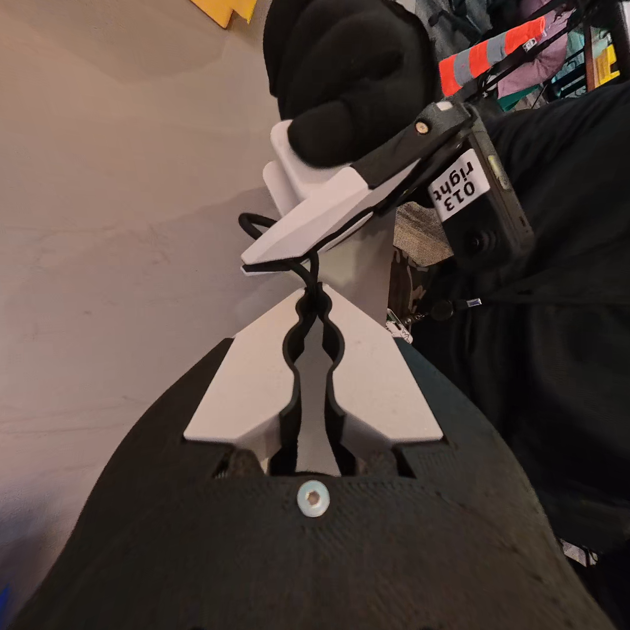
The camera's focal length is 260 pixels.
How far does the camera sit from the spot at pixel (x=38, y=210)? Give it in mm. 188 millimetres
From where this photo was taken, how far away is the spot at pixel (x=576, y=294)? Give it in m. 0.272 metres
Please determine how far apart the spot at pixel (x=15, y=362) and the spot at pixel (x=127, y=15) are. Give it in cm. 29.8 centimetres
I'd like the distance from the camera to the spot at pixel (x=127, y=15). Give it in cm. 22.9 centimetres
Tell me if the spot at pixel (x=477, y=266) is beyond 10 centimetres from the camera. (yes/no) yes
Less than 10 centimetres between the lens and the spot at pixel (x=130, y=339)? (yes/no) no
